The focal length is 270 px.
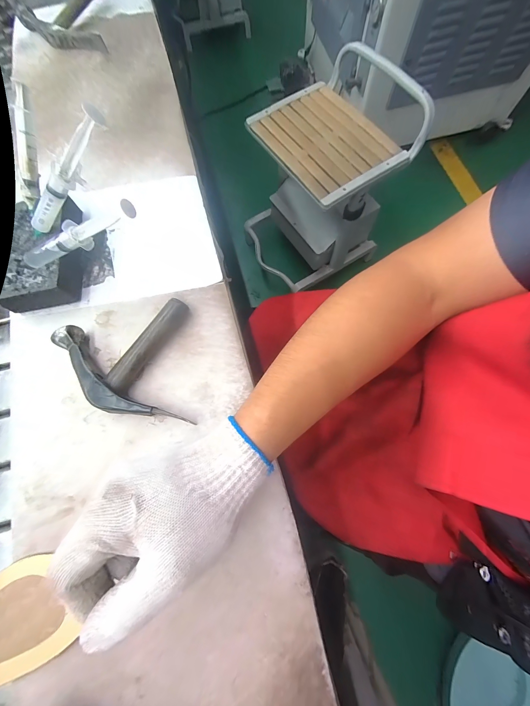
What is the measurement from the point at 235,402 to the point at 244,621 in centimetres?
18.1

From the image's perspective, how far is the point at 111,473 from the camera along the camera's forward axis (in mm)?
255

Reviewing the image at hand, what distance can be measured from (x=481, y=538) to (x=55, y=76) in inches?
34.12

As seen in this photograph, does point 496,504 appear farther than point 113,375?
No

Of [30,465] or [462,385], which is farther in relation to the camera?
[30,465]

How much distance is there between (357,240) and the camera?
3.343 ft

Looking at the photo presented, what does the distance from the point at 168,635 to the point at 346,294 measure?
325 mm

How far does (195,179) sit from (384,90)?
109.3 cm

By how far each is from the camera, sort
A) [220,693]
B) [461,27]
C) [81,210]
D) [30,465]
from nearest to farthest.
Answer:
[220,693] < [30,465] < [81,210] < [461,27]

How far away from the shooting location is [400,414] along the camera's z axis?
1.028 ft

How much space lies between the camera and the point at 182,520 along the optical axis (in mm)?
164

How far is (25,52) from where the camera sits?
45.6 cm

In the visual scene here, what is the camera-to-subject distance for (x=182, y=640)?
0.220 m

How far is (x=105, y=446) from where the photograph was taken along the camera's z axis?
265mm

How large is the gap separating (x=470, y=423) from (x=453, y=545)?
0.181 meters

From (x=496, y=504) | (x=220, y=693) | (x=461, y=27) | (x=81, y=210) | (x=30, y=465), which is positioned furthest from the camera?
(x=461, y=27)

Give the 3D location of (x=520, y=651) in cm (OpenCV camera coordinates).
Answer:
(23.1, 27.0, 24.1)

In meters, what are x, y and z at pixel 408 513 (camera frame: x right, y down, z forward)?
(0.160, 0.178, 0.297)

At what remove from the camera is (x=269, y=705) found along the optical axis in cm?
20.6

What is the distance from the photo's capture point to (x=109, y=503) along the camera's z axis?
16.0cm

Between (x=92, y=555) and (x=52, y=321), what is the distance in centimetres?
26.1

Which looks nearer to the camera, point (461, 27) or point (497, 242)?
point (497, 242)

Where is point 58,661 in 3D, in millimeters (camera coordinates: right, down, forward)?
(-165, 247, 214)
